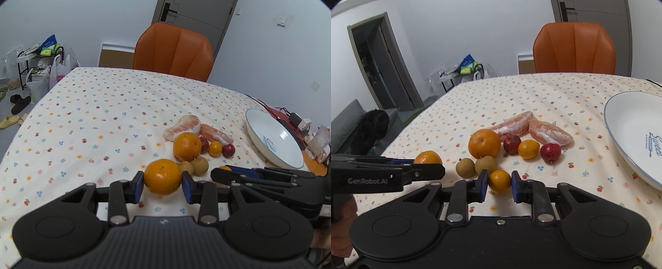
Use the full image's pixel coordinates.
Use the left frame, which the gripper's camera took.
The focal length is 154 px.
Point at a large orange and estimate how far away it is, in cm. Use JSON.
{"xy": [162, 176], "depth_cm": 13.5}
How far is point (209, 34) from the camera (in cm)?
149.5
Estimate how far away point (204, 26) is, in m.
1.417
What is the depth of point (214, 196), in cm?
8.2
